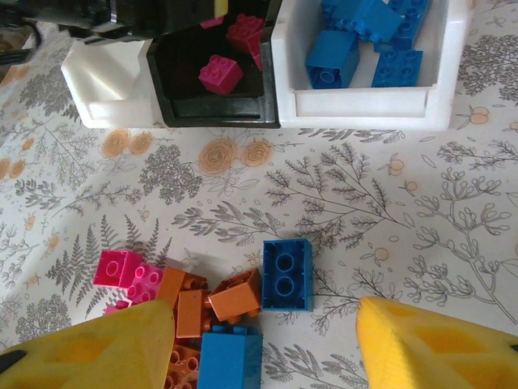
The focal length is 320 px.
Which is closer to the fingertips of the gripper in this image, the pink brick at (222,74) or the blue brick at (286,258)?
The blue brick
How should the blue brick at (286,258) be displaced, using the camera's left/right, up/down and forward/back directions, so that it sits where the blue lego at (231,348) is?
Left: 3.8 cm, down: 5.3 cm and back: 2.4 cm
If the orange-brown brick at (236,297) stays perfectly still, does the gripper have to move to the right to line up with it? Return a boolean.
False
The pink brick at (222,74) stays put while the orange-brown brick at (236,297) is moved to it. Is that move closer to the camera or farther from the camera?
Farther
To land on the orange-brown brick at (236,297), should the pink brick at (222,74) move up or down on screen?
Down
